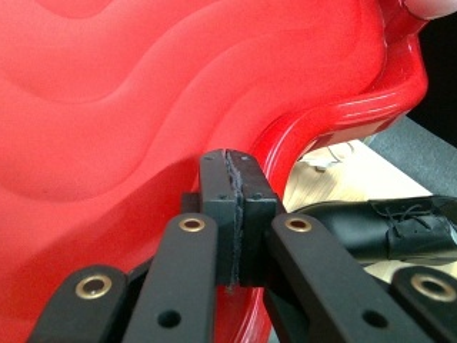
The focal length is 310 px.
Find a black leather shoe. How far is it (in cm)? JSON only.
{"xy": [426, 230], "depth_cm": 38.7}
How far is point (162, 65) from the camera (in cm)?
11.8
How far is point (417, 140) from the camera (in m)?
1.480
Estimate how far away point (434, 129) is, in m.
1.327
